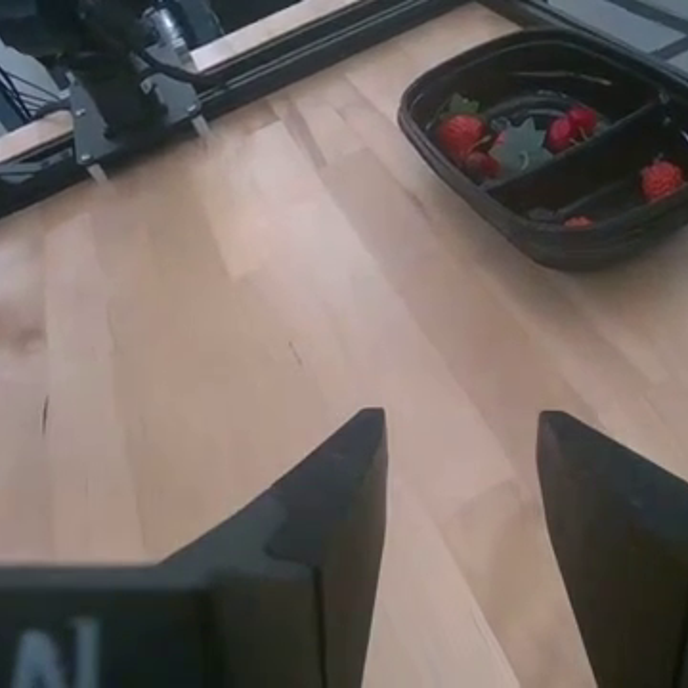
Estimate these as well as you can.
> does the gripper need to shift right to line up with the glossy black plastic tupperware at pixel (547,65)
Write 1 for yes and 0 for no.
1
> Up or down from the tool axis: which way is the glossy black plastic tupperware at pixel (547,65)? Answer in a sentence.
To aim directly at the glossy black plastic tupperware at pixel (547,65), the end effector must shift, in its own frame, up.
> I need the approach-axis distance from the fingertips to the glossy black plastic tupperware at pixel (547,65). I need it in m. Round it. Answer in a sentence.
The approach depth from the fingertips to the glossy black plastic tupperware at pixel (547,65) is about 0.41 m.
